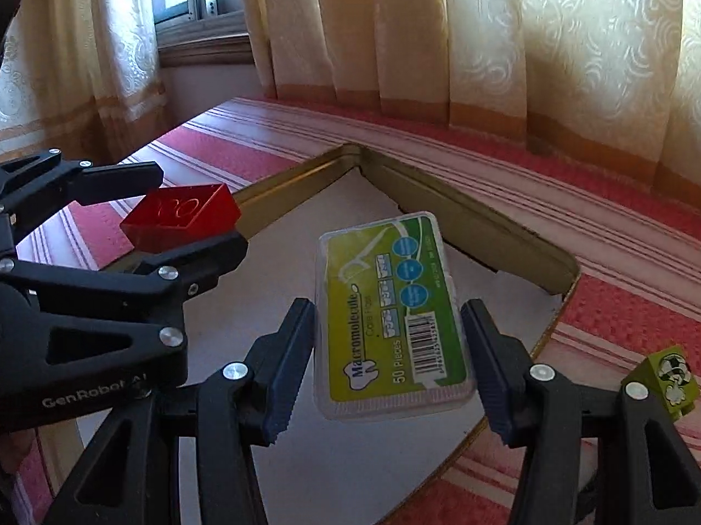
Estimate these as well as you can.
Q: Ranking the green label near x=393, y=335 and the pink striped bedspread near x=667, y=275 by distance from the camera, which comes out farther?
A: The pink striped bedspread is farther.
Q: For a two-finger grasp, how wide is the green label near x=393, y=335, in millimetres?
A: Around 42 mm across.
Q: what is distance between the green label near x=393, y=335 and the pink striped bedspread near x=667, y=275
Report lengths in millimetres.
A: Roughly 256 mm.
